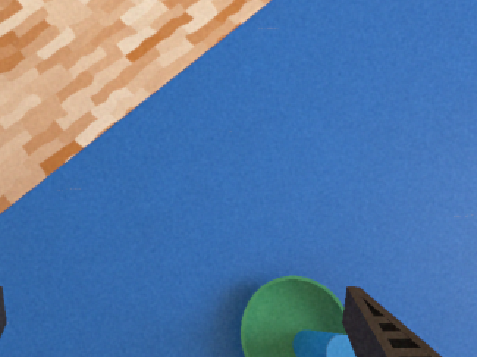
### What left-right shift would put the TCP in line with the cylinder, in millimeters? A rough figure will do.
It comes to 104 mm right.

### Is the bowl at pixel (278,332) located at the right of the gripper, in this picture?
Yes

### is point (112,238) more right than the gripper fingers
No

### How far in front of the end effector tip, along its axis, is the cylinder, in millimeters? A rough figure will do.
About 165 mm, forward only.

### How far am I from point (282,290), measured at the fingertips, in millimeters? A rough figure will do.
Approximately 329 mm.

